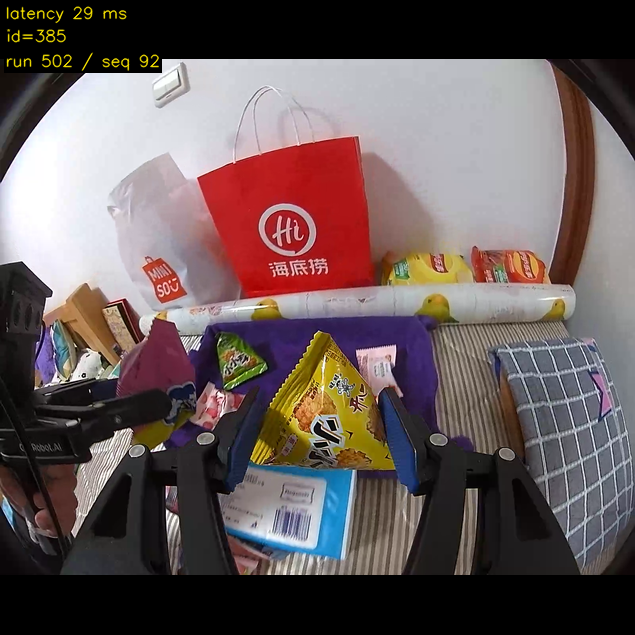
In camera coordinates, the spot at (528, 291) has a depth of 281 millimetres.
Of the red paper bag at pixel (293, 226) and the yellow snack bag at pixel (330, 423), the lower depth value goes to the yellow snack bag.
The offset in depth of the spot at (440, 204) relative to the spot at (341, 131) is 61 millimetres.
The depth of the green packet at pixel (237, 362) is 324 millimetres.
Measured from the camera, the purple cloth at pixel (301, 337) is 364 millimetres away.
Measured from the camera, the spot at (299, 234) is 324 millimetres away.
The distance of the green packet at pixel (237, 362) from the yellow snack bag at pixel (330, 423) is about 261 millimetres.
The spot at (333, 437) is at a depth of 94 millimetres.
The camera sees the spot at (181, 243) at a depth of 332 millimetres.
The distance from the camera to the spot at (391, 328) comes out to 328 millimetres.
